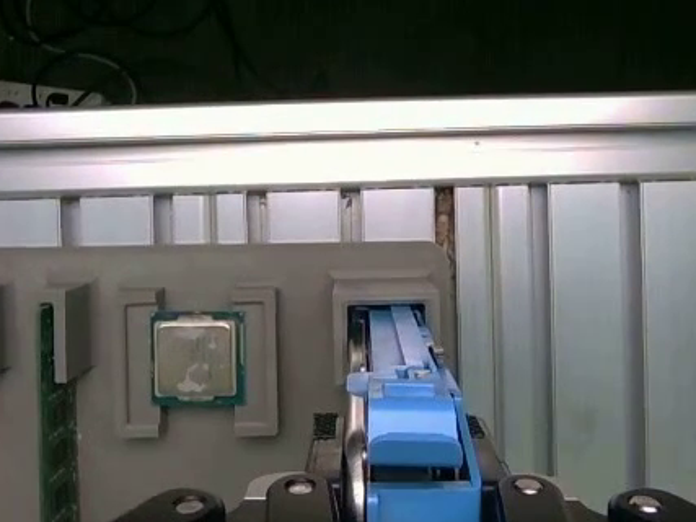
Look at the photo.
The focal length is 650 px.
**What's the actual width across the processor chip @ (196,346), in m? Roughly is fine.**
Around 0.03 m

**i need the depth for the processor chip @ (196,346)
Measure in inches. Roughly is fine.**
Around 10 in

